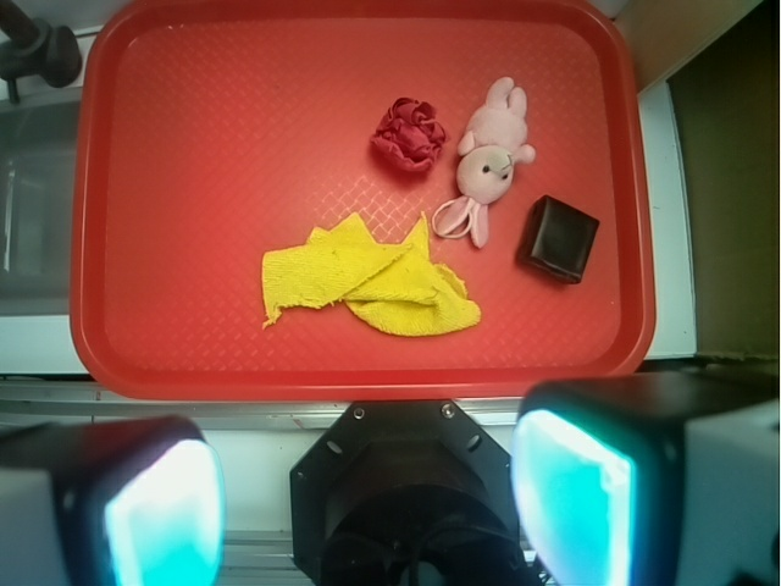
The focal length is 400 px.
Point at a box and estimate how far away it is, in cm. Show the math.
Position in the image: (559, 239)
Endpoints: (545, 272), (571, 207)
Span in the image = sqrt((571 - 545)^2 + (272 - 207)^2) = 70 px
Real span ≈ 4.8 cm
Depth = focal length * real span / span in the image = 400 * 4.8 / 70 = 27.4 cm
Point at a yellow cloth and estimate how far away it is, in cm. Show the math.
Position in the image: (365, 281)
Endpoints: (263, 273), (457, 276)
Span in the image = sqrt((457 - 263)^2 + (276 - 273)^2) = 194 px
Real span ≈ 13.3 cm
Depth = focal length * real span / span in the image = 400 * 13.3 / 194 = 27.4 cm
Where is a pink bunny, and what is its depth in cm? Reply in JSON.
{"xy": [493, 162], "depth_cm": 25.4}
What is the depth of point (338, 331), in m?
0.28
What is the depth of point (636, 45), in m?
0.28
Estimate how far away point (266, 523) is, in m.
0.28
